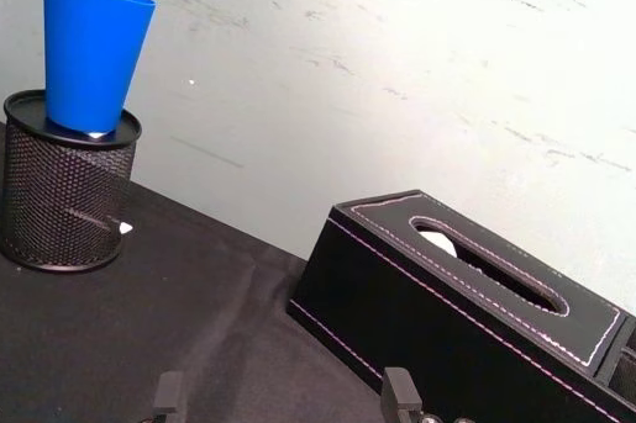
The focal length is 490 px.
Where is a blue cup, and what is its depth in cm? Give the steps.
Pixel: (96, 21)
Endpoints: (45, 42), (133, 70)
Size in the image = √((133 − 45)² + (70 − 42)²) = 92 px
True size ≈ 5.0 cm
Distance from the camera = focal length × true size / size in the image = 490 × 5.0 / 92 = 26.6 cm
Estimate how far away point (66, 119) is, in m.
0.29
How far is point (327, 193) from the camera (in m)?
0.68
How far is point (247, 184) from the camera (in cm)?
72.2
